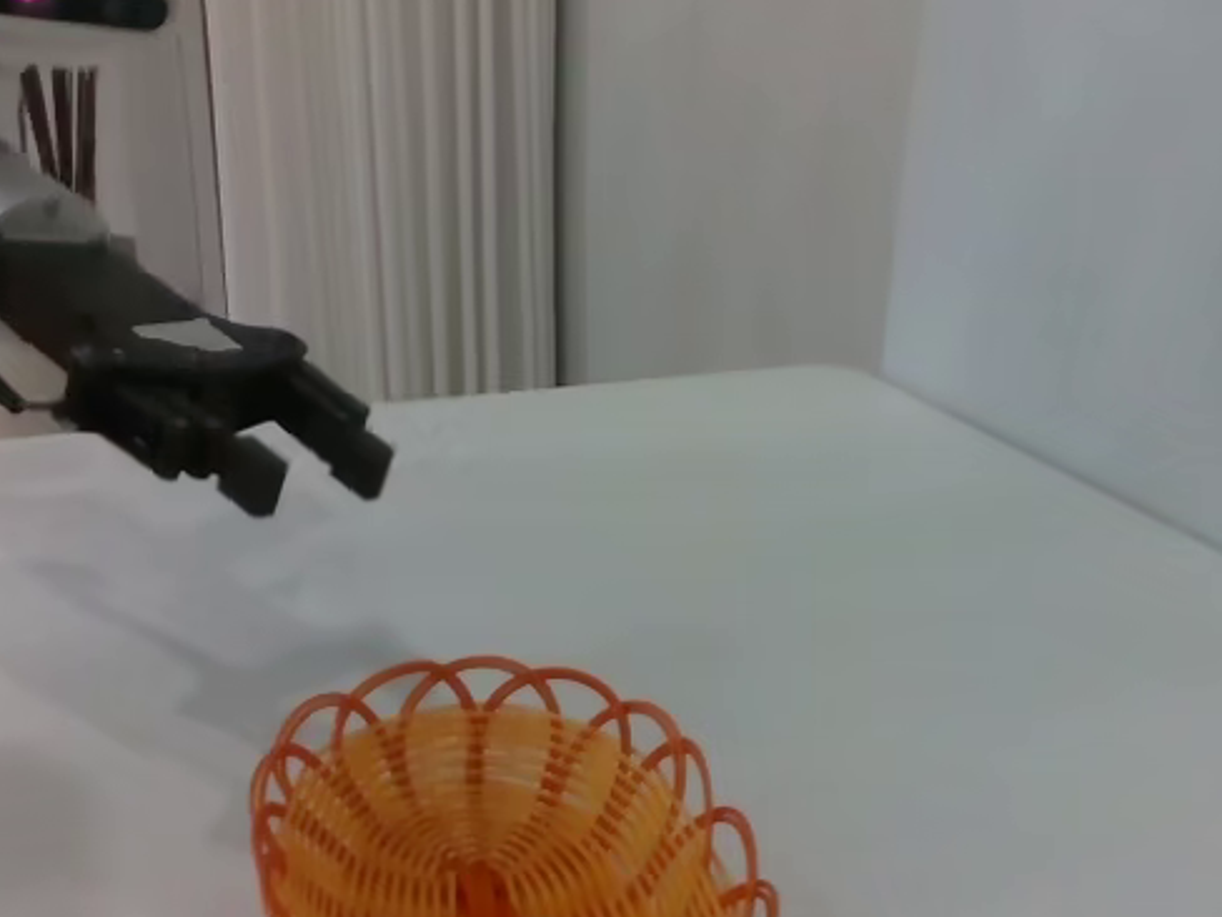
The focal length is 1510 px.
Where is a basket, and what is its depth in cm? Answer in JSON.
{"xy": [504, 875], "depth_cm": 43.4}
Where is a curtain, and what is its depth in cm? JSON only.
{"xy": [379, 139], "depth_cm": 193.3}
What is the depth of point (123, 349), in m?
0.493
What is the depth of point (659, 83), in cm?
163.8
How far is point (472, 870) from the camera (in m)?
0.435
